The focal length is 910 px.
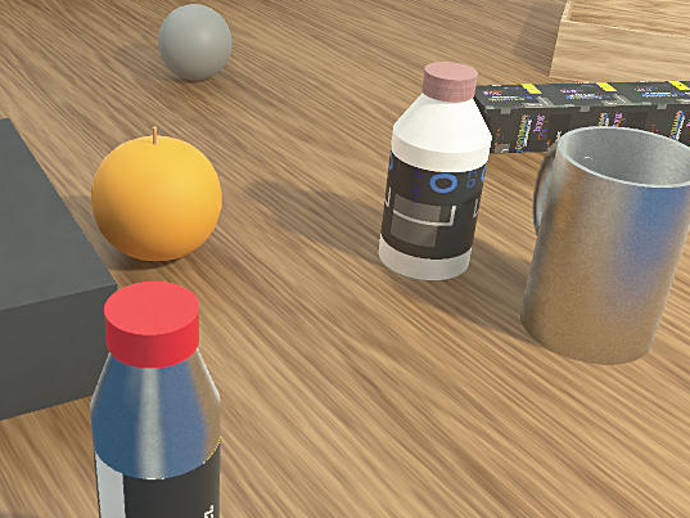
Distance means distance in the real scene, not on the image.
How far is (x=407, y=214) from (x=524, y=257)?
9.7 cm

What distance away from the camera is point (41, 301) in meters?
0.401

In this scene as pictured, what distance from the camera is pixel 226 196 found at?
0.636 metres

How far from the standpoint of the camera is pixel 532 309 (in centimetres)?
51.5

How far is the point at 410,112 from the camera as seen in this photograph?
0.532 m

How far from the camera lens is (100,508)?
31.4 cm

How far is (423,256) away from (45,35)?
1.790 ft

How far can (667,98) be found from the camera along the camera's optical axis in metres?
0.755

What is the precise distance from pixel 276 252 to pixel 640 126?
346 mm

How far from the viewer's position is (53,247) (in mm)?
439

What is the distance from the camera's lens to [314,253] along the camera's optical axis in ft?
1.896

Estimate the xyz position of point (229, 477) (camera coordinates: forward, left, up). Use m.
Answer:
(0.405, 0.052, -0.098)

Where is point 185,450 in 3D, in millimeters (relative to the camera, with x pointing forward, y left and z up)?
(292, 52, -63)
